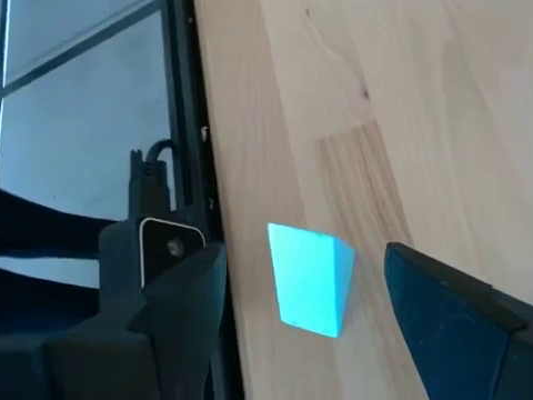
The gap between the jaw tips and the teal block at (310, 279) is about 0.048 metres.
